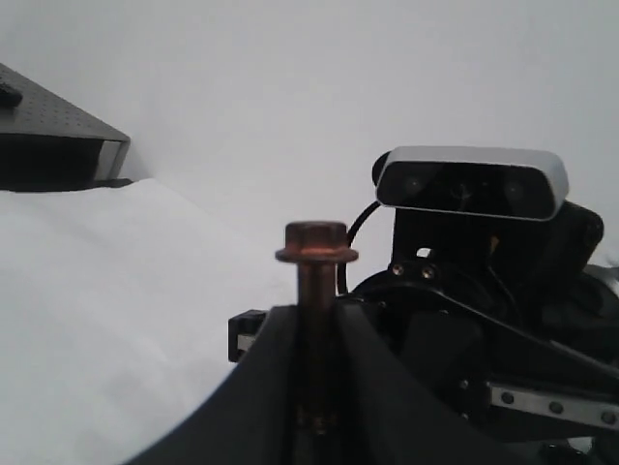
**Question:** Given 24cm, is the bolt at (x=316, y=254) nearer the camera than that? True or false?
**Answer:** True.

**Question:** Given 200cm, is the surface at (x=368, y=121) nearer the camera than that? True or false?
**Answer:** True.

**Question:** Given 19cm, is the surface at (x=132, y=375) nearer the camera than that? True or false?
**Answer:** False.

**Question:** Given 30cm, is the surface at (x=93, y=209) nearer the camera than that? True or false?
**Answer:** False.

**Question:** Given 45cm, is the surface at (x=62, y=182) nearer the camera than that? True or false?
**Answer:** False.

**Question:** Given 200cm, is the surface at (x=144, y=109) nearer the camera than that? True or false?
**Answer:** True.

